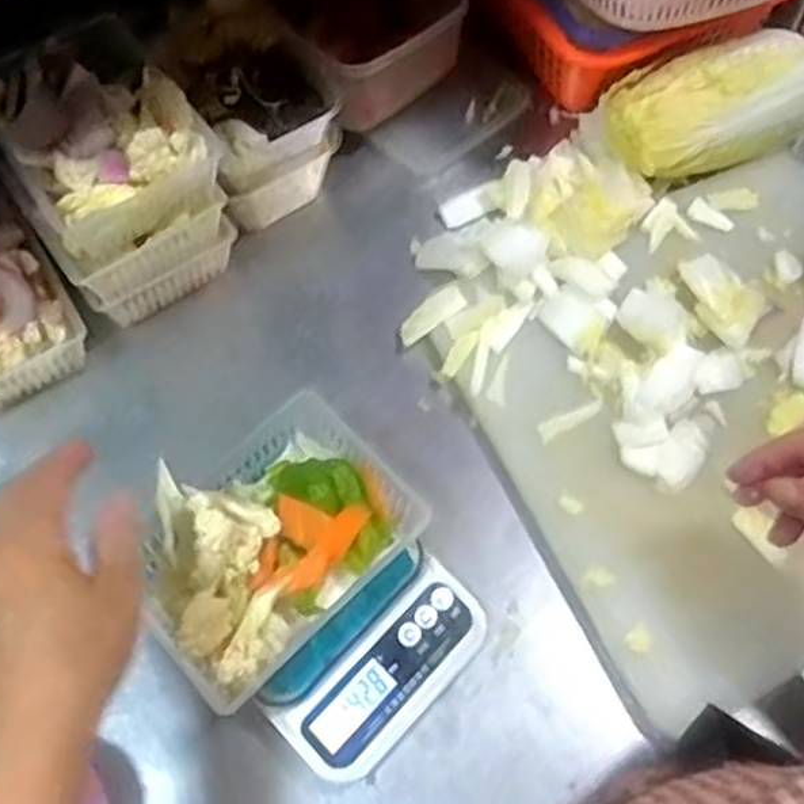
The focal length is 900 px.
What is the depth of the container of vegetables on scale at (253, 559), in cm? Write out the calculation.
Opposite edges: (157, 639), (364, 442)
Actual size ≈ 16.2 cm
Size in the image = sqrt((364 - 157)^2 + (639 - 442)^2) = 286 px
Distance = focal length * actual size / size in the image = 900 * 16.2 / 286 = 51.0 cm
